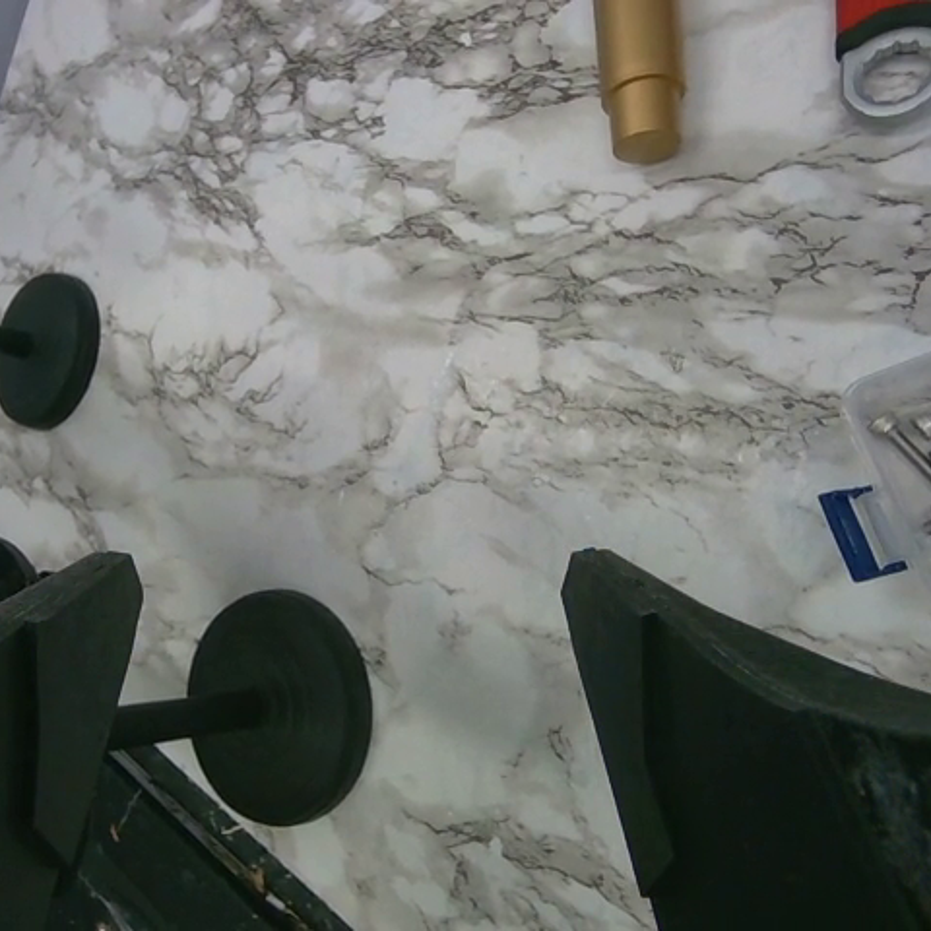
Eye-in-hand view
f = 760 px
> Splitting the photo down the middle, which half would be safe to throw away if the gold microphone is needed, right or left?
Left
> If the image were mistakenly rotated a full 360 degrees, which side of centre would the gold microphone land on, left or right?
Right
